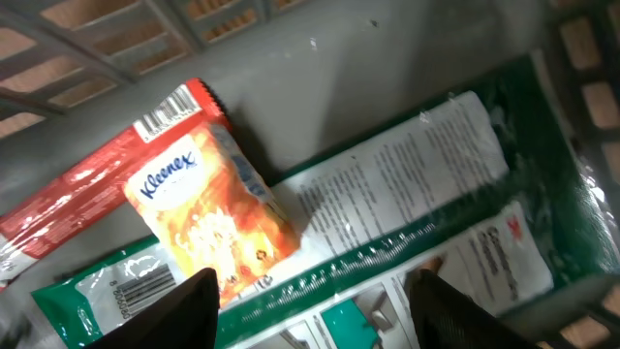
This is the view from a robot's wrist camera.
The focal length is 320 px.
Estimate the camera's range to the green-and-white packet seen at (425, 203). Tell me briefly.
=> 17 cm from the camera.
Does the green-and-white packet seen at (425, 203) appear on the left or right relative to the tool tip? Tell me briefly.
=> Right, no doubt.
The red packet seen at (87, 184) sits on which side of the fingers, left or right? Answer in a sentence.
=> I'm going with left.
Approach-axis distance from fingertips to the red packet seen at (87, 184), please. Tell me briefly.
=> 7 cm from the fingertips.
